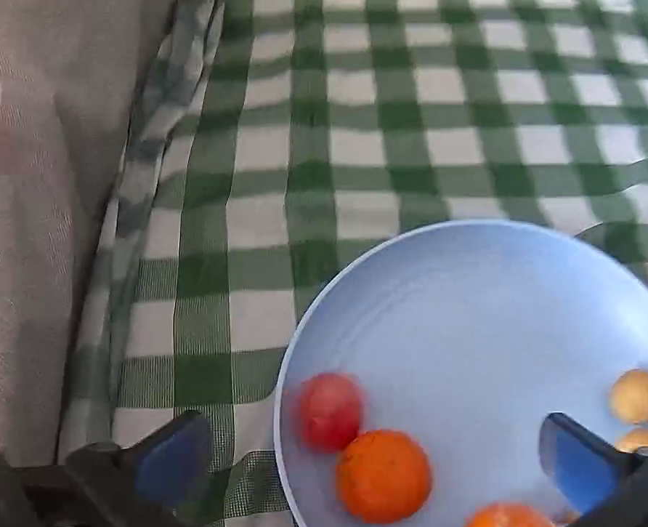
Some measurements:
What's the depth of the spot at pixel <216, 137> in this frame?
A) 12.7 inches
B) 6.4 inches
A
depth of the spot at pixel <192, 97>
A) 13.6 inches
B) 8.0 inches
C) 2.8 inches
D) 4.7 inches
A
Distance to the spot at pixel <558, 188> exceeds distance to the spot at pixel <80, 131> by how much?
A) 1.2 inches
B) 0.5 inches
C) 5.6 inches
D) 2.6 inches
D
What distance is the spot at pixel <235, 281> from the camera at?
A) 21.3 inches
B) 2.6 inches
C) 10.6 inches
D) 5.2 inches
C
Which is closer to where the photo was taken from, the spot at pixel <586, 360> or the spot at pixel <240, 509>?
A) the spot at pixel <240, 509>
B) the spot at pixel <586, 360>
A
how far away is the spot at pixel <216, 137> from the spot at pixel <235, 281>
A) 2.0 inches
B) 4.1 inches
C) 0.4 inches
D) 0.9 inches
B
